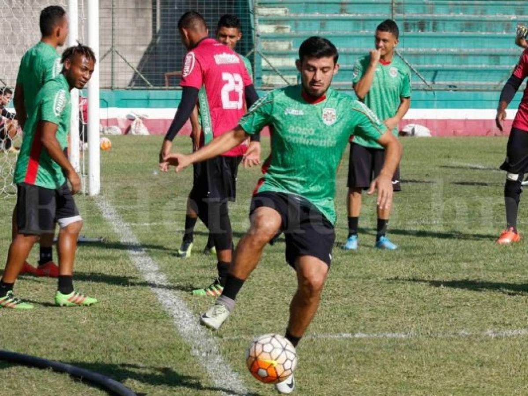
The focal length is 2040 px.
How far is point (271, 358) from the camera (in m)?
9.66
